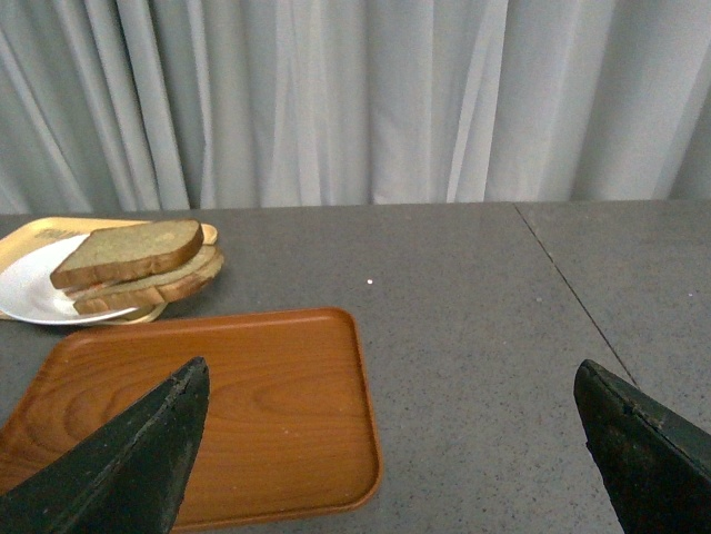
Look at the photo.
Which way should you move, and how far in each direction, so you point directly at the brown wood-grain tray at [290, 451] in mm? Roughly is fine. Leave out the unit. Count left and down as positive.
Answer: (+60, +225)
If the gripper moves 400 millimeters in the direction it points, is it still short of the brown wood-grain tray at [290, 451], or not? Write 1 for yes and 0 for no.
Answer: 0
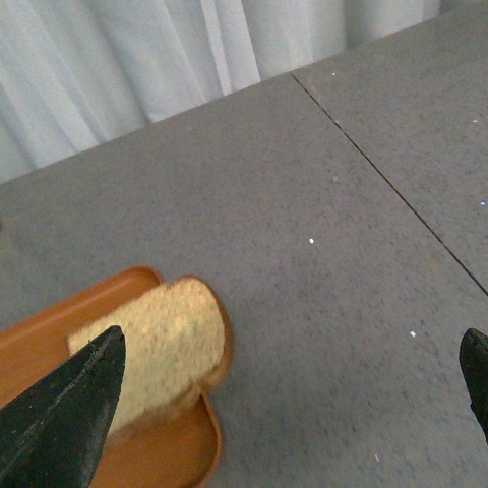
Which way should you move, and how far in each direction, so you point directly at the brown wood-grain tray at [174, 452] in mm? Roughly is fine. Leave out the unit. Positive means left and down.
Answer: (+72, +212)
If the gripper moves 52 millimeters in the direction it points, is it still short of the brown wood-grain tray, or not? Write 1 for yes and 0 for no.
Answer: 1
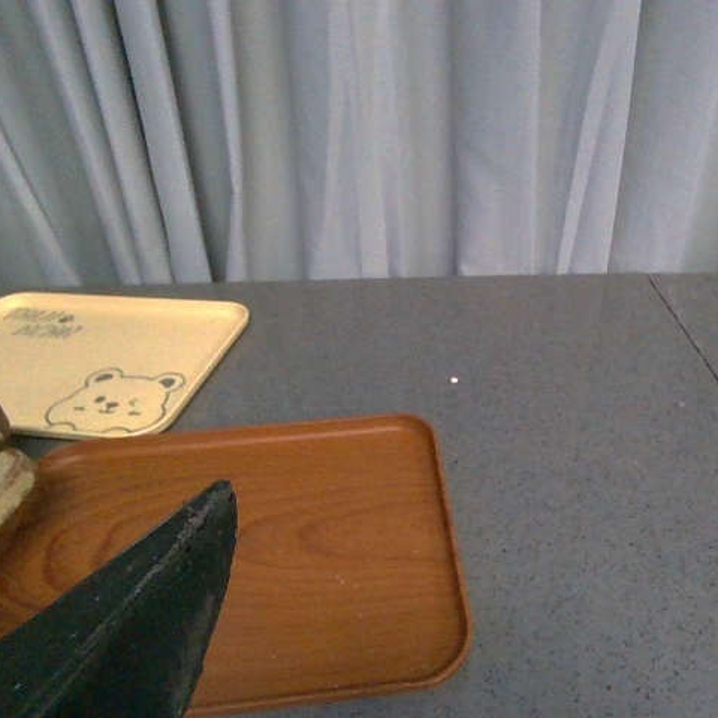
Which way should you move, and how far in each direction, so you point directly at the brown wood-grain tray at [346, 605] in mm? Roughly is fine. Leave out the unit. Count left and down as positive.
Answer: (+60, +227)
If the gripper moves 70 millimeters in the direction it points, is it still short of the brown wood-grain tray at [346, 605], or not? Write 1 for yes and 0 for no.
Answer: 1
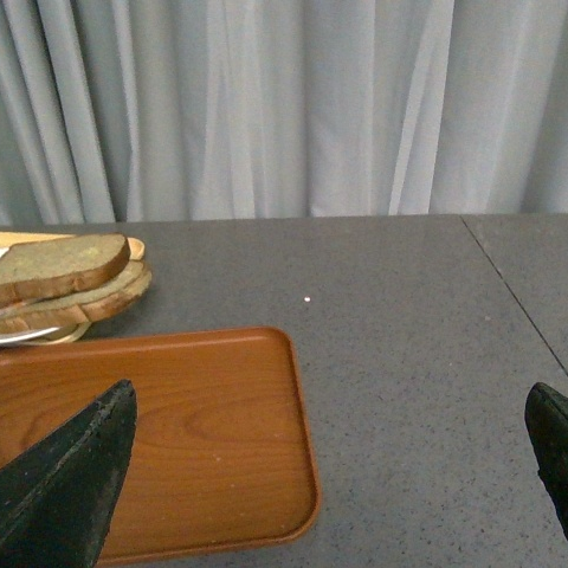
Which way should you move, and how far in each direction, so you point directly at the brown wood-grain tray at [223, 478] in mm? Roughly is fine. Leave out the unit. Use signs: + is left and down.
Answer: (+60, +225)
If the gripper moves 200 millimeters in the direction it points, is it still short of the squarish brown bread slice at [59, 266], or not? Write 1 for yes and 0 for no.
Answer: 1
